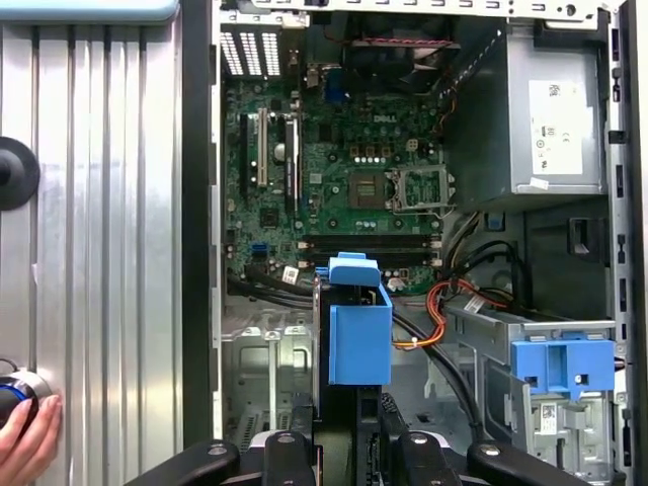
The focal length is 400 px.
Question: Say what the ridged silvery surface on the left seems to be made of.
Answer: Metal

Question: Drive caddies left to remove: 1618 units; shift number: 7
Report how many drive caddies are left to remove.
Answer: There are 1618 units left to remove.

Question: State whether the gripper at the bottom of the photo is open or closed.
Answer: Closed on a blue-and-black part

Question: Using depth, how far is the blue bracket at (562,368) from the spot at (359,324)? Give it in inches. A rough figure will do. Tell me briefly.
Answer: ~10in

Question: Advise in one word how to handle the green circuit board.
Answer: Gently

